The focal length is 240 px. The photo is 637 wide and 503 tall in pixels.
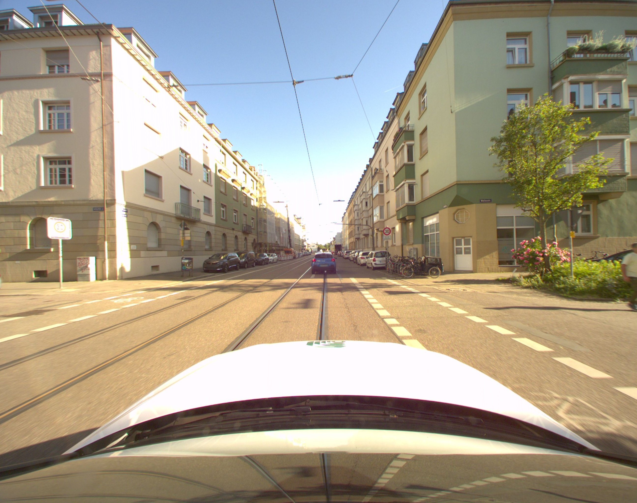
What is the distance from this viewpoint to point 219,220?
90.8ft

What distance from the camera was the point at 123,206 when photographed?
1462cm

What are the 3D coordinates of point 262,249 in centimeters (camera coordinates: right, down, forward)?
(-1161, -18, 4580)

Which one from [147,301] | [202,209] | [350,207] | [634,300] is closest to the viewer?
[634,300]

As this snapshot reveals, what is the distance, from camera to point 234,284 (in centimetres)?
1131

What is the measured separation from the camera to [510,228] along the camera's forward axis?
15853 mm

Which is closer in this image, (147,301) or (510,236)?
(147,301)

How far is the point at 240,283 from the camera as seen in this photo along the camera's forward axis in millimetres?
11808

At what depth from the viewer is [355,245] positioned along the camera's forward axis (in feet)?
202

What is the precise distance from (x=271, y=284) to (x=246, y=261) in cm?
1538

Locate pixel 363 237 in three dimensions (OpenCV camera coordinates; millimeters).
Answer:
(8288, -2622, 49213)

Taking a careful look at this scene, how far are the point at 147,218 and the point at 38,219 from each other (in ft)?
17.7

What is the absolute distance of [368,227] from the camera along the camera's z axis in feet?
139

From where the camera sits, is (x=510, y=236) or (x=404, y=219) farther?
(x=404, y=219)

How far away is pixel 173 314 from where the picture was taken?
601cm

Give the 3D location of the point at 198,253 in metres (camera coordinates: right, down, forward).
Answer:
(-11.96, 0.32, 22.91)

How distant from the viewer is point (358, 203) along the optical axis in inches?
2129

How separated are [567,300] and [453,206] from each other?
865cm

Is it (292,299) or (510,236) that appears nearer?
(292,299)

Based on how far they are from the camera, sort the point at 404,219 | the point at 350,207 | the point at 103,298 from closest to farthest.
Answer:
the point at 103,298 < the point at 404,219 < the point at 350,207

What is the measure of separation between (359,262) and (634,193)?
18960 mm

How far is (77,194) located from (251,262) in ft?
49.5

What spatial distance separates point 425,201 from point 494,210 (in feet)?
16.7
